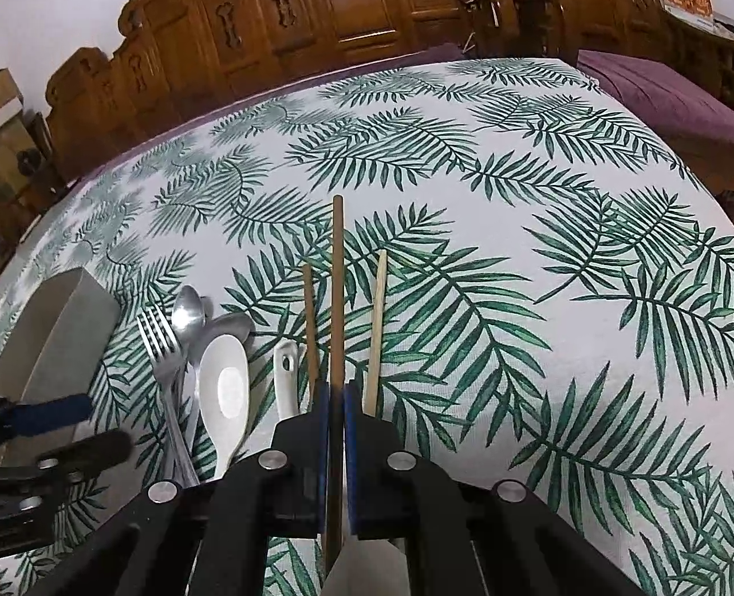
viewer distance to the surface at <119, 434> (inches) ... 5.1
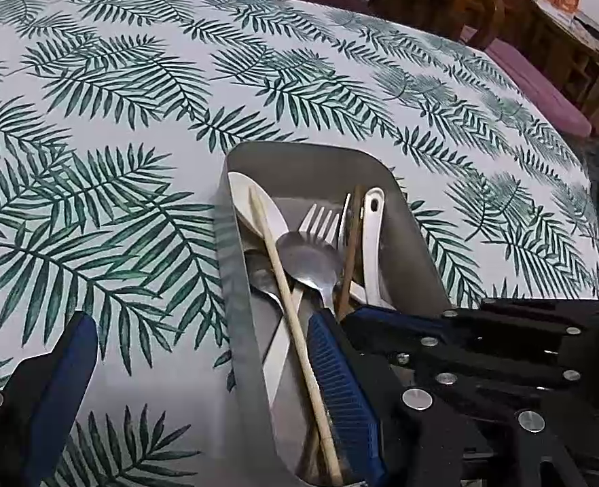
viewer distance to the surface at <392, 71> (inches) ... 21.2
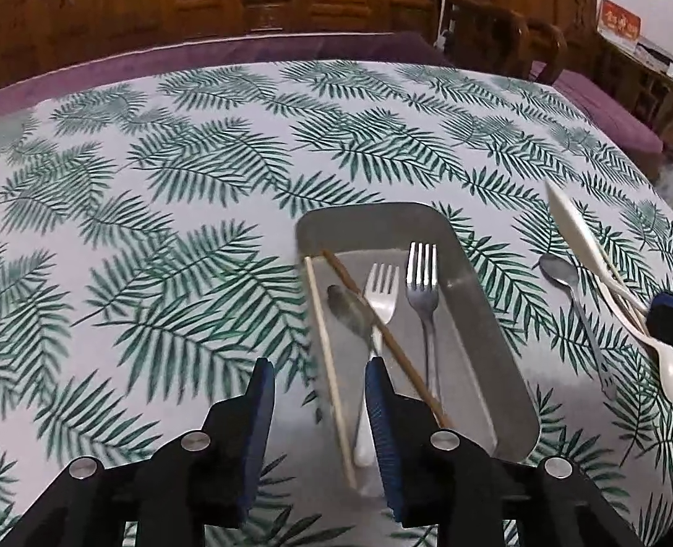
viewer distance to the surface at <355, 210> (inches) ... 11.5
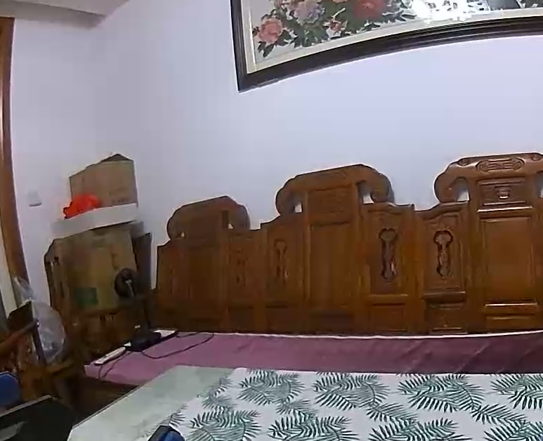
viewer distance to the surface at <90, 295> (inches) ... 82.3
